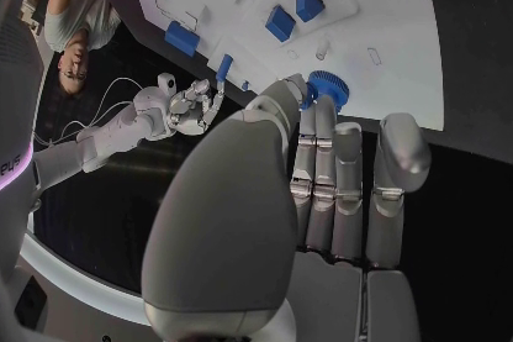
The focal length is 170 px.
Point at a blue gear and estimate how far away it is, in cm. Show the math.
Position in the image: (326, 83)
Edge pixels: (314, 71), (346, 102)
Span in pixels = √((346 − 314)² + (102 − 71)²) = 45 px
Real span ≈ 5.5 cm
Depth = focal length × real span / span in pixels = 170 × 5.5 / 45 = 20.8 cm
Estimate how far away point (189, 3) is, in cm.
16.1
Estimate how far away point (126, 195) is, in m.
0.694
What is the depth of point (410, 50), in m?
0.101
